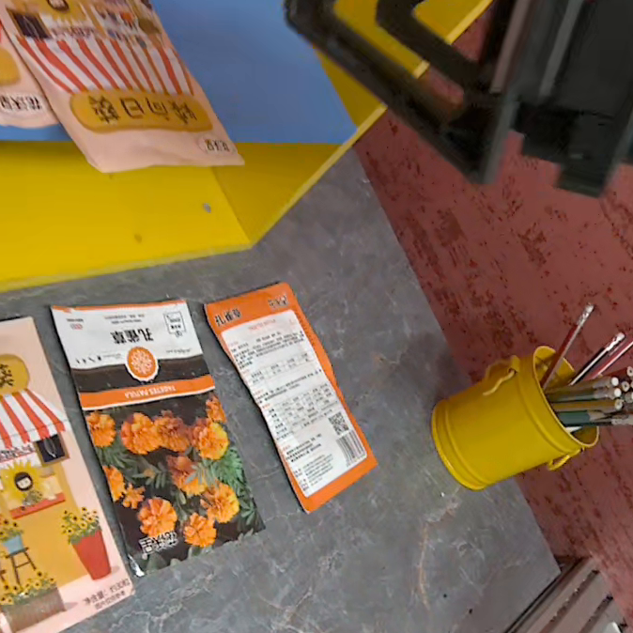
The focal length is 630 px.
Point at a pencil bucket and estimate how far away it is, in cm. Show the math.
Position in the image: (497, 430)
Edges: (483, 378), (533, 468)
Size in pixels = √((533 − 483)² + (468 − 378)²) = 103 px
Actual size ≈ 9.0 cm
Distance = focal length × actual size ÷ size in pixels = 630 × 9.0 ÷ 103 = 55.0 cm
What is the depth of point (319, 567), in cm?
47.4
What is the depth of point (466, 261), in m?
0.758
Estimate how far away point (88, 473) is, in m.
0.390
